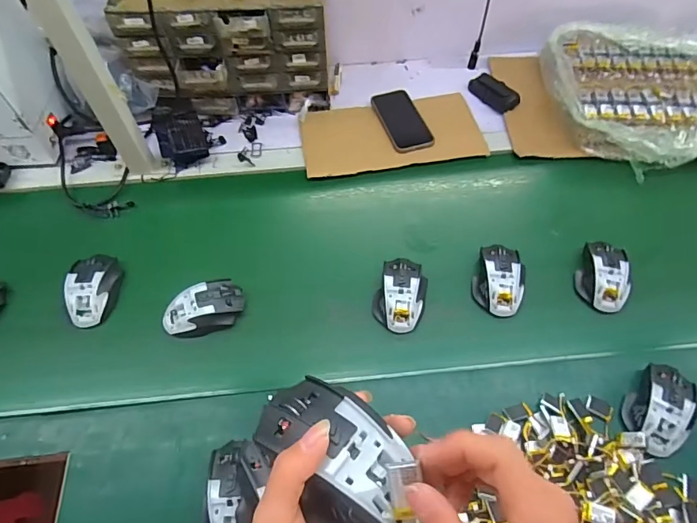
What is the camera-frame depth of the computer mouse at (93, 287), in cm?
67.3
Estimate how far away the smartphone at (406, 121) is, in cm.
85.3
